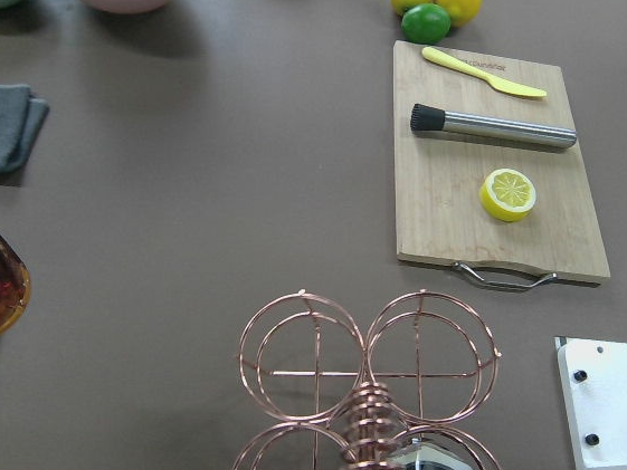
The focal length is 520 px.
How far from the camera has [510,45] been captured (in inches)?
29.90

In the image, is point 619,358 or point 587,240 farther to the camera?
point 587,240

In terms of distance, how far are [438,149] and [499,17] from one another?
0.309 metres

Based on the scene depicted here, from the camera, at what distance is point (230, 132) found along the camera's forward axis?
2.024 ft

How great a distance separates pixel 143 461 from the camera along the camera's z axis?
1.433 feet

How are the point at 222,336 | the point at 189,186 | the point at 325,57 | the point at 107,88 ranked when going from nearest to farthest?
1. the point at 222,336
2. the point at 189,186
3. the point at 107,88
4. the point at 325,57

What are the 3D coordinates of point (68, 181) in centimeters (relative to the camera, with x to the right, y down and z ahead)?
(-26.0, -5.7, 55.8)

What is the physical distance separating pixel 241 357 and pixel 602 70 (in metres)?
0.669

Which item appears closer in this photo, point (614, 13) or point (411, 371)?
point (411, 371)

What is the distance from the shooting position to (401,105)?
65.6 cm

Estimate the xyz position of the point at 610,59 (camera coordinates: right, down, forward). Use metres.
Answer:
(0.449, -0.265, 0.774)

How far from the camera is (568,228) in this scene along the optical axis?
594 millimetres

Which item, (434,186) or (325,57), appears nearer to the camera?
(434,186)

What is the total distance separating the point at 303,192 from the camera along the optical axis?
1.929ft

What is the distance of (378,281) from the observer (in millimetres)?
545

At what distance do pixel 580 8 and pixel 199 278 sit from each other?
0.745 m

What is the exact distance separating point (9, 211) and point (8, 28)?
10.69 inches

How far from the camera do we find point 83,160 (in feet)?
1.882

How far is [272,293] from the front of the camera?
0.525m

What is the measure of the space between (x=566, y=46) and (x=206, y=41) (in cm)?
52.9

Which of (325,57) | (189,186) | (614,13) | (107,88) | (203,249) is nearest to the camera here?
(203,249)

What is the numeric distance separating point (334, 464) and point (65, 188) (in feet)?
1.277

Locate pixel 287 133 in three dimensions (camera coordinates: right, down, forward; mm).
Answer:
(-31, -122, 627)
